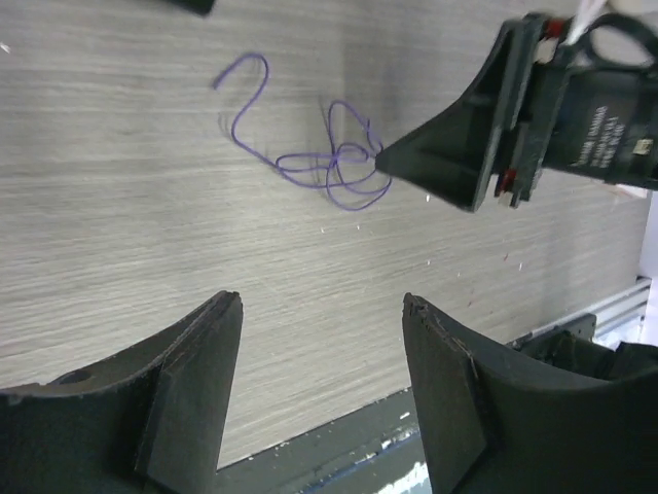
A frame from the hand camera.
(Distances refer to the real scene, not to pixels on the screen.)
The spot at pixel (317, 321) and the spot at pixel (153, 296) sit about 5.1 inches from each other.
Judging by eye, the spot at pixel (153, 296) is 10.0 inches from the camera.
Comparing the spot at pixel (463, 55) and the spot at pixel (184, 280), the smaller distance from the camera belongs to the spot at pixel (184, 280).
The spot at pixel (138, 112) and the spot at pixel (116, 46) are 1.4 inches apart.
